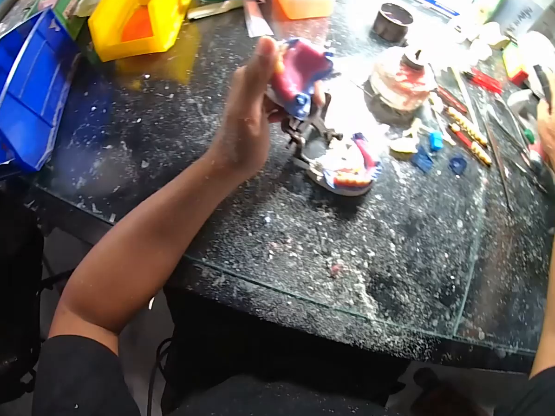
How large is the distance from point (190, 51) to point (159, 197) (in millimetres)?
222

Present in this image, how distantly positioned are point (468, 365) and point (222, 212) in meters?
0.343

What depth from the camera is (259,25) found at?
1.091ft

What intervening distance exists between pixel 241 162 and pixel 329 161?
10.0cm

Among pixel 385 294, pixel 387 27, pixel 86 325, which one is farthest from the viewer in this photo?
pixel 387 27

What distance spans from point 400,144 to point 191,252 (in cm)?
25.9

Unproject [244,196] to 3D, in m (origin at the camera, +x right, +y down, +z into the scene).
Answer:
(-0.033, -0.011, 0.286)

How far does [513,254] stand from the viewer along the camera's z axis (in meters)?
0.281

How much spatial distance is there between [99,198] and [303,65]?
0.843ft

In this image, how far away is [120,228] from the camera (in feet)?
0.714

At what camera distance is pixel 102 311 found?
208 mm

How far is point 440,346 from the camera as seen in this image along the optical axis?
258mm

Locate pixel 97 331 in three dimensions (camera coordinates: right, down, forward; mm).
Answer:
(-167, 111, 206)

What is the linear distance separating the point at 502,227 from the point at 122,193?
1.533ft

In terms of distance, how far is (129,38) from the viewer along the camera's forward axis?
30.1 cm

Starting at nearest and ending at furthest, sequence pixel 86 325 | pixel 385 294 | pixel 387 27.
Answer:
1. pixel 86 325
2. pixel 385 294
3. pixel 387 27

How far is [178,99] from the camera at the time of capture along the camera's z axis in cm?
30.9

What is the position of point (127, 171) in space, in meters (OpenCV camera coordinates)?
(-0.169, -0.042, 0.288)

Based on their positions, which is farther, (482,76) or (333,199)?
(482,76)

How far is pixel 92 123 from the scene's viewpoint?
30.1 cm

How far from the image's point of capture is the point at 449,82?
332mm

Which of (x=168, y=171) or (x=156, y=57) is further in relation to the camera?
(x=156, y=57)

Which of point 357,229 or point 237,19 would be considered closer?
point 357,229
